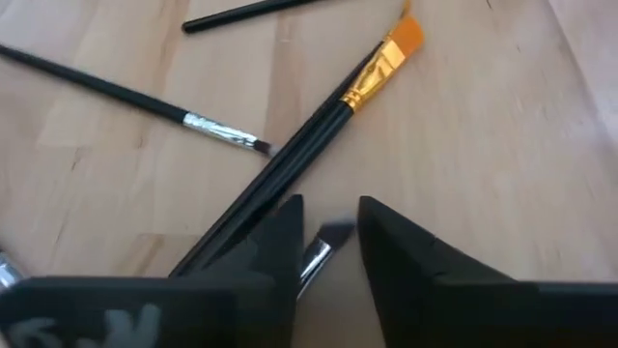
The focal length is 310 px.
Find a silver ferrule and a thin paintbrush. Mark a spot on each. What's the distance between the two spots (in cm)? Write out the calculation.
Silver ferrule: pixel (200, 124), depth ~ 10.7 cm
Thin paintbrush: pixel (181, 116), depth ~ 10.8 cm
Offset across the image ~ 0.8 cm
Depth offset = 10.8 - 10.7 = 0.1 cm
Distance = sqrt(offset across the image**2 + depth offset**2) = sqrt(0.8**2 + 0.1**2) = 0.8 cm
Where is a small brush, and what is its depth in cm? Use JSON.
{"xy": [335, 230], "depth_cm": 9.5}
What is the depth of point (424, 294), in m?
0.061
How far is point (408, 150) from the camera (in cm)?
10.5
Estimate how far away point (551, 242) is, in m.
0.093
